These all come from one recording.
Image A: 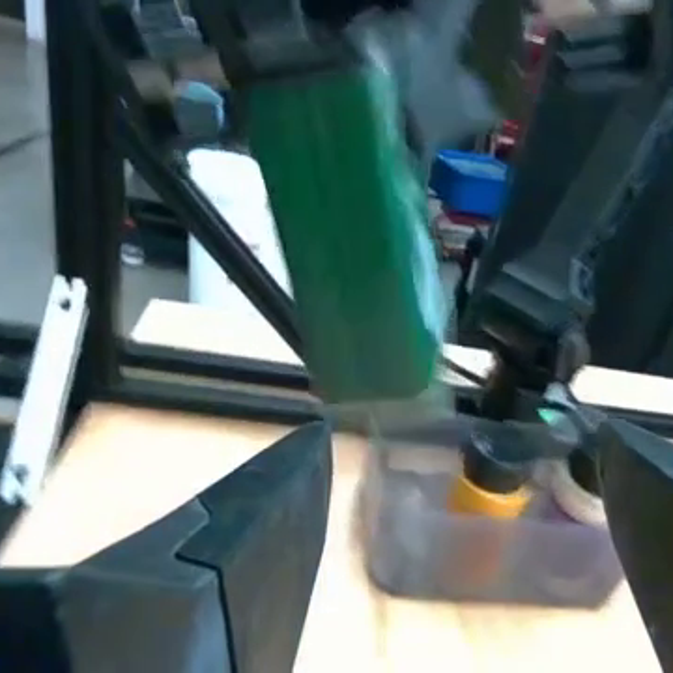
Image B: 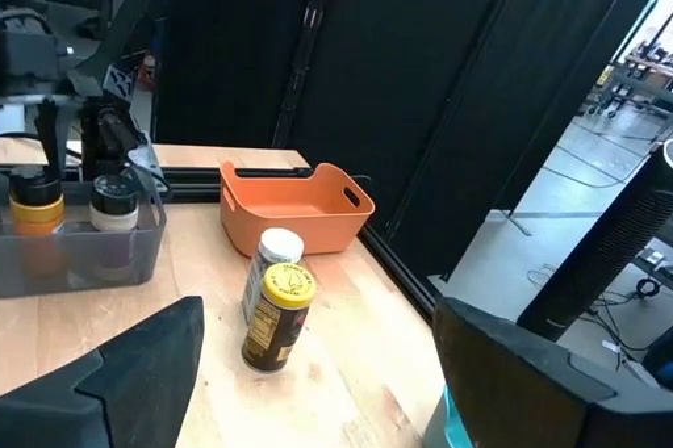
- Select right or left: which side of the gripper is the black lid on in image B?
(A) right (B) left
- (B) left
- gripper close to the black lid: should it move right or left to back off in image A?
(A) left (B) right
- (A) left
